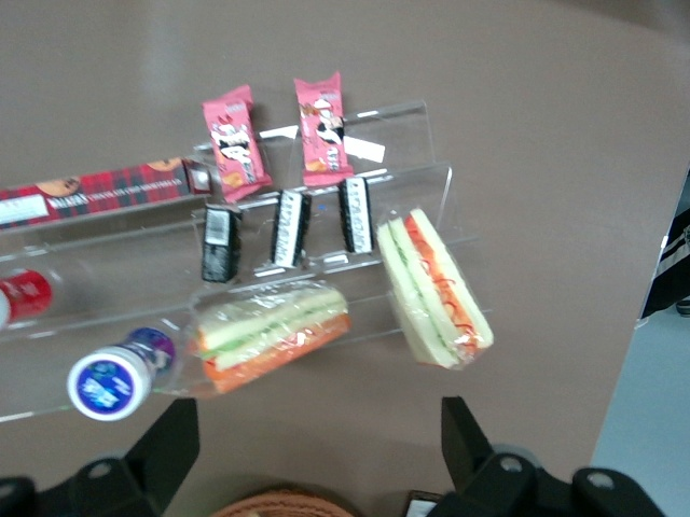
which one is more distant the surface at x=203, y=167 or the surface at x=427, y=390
The surface at x=427, y=390.

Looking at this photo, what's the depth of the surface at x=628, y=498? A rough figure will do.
0.08 meters.

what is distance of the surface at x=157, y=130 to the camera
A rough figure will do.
0.52 meters.

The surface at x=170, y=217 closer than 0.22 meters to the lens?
No.

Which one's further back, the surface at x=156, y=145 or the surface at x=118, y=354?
The surface at x=156, y=145.

